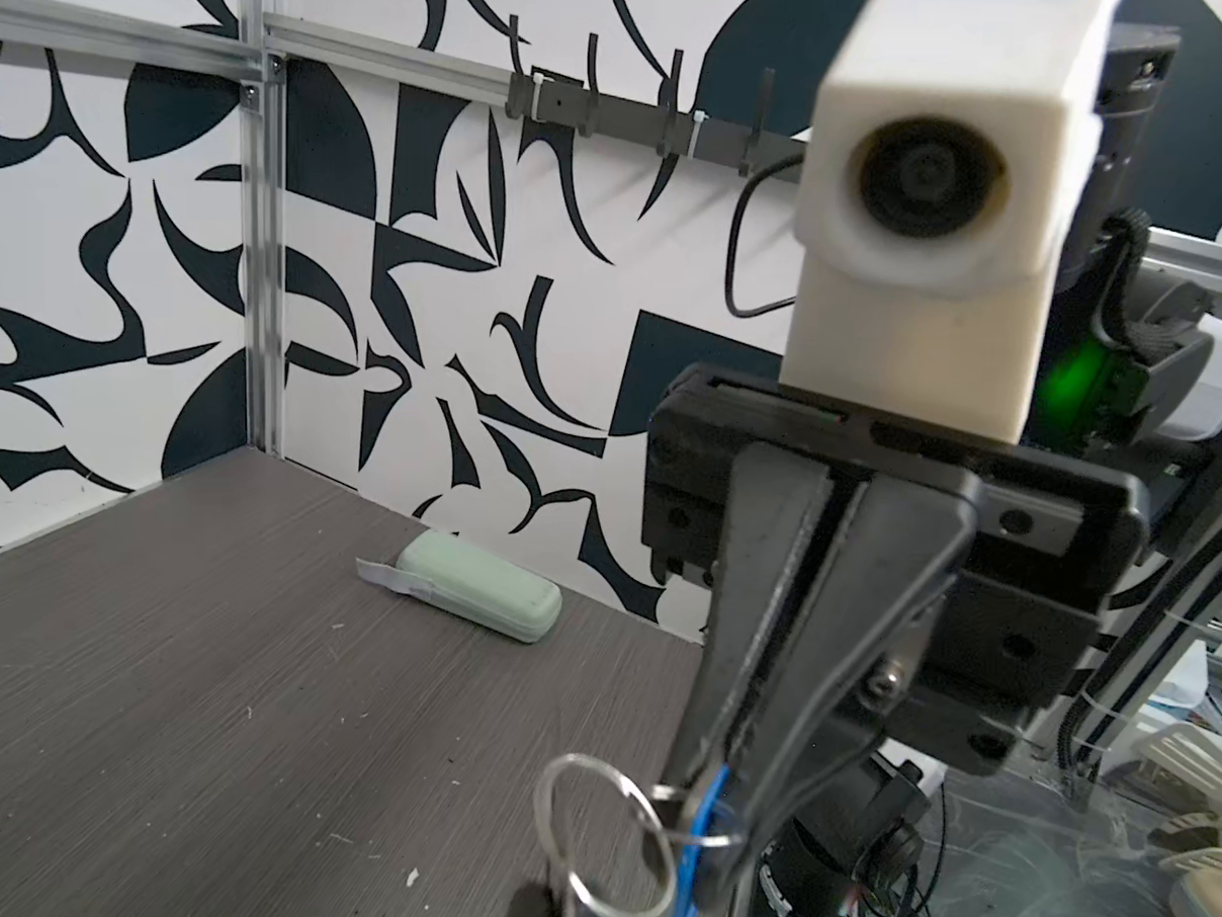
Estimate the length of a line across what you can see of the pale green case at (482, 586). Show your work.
True span ≈ 17.4 cm
Endpoints: (400, 554), (558, 616)
Span in the image = √((558 - 400)² + (616 - 554)²) = 170 px
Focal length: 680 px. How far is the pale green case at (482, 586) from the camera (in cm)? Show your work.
Depth = focal length × true span / span in the image = 680 × 17.4 / 170 = 69.6 cm
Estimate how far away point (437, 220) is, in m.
0.753
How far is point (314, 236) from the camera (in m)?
0.824
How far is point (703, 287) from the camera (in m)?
0.672
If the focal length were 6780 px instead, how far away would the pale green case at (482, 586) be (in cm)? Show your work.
Depth = focal length × true span / span in the image = 6780 × 17.4 / 170 = 694.0 cm
